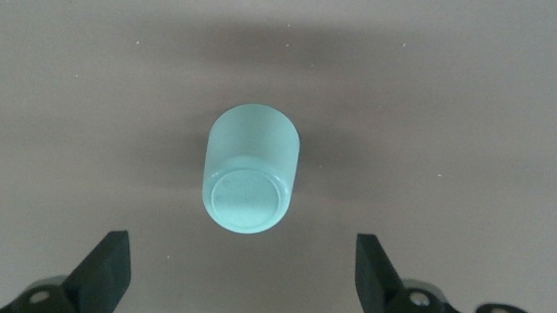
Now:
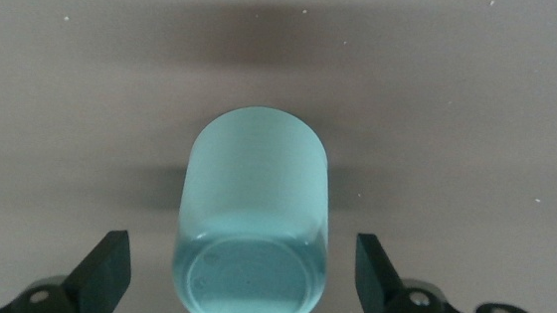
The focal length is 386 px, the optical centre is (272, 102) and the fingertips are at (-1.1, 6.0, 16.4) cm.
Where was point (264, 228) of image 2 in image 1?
[258, 166]
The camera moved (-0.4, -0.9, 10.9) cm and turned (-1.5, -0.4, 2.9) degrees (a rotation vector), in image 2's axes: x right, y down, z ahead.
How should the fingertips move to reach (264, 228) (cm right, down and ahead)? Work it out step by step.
Match in image 1: (258, 166)
Lens distortion: small
Corrected for the turn = (258, 166) rotated by (1.5, 0.4, -2.9) degrees = (264, 156)
Disparity in y = 156 - 228 = -72 px
Pixels from centre = 156 - 102 = 54 px
Depth = (focal length * move down - pixels from centre * move ahead) / disparity = (386 * (-0.9) - 54 * 10.9) / (-72) = (-347.4 - 588.6) / (-72) = -936 / (-72) = 13.0 cm
Right of the camera = (x - centre x) * depth / focal length = (264 - 272) * 13.0 / 386 = -0.3 cm
Down from the camera = (y - centre y) * depth / focal length = (228 - 102) * 13.0 / 386 = 4.2 cm
Offset = (right, down, depth) - fingertips = (-0.3, 4.2, 13.0) - (-1.1, 6.0, 16.4) = (0.8, -1.8, -3.4) cm
If I closed now, would that point be between the fingertips? no
